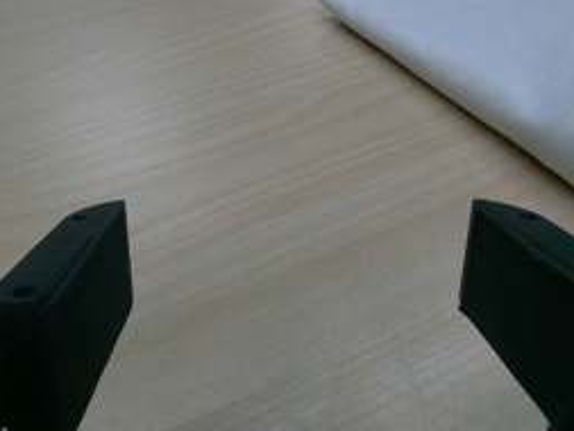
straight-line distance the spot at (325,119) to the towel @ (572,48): 98 millimetres
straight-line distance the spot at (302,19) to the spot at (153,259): 185 millimetres
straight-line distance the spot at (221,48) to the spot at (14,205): 136 millimetres
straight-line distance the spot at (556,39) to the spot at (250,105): 128 millimetres
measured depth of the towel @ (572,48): 192 millimetres
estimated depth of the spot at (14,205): 182 millimetres
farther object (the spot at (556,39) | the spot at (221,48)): the spot at (221,48)
